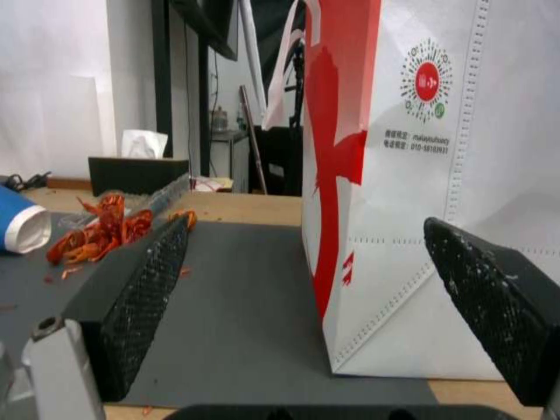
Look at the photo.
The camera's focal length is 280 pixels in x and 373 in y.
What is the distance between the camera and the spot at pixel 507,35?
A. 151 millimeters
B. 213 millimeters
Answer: B
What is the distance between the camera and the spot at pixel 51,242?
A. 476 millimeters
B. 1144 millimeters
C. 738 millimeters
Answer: A
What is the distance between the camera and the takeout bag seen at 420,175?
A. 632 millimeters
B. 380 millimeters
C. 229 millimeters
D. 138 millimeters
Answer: C
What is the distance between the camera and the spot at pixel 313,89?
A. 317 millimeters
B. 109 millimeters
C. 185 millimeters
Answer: A
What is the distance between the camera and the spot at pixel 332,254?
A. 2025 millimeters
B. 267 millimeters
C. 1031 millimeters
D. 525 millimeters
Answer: B
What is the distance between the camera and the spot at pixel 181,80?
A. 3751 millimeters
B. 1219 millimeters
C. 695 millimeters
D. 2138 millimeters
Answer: B
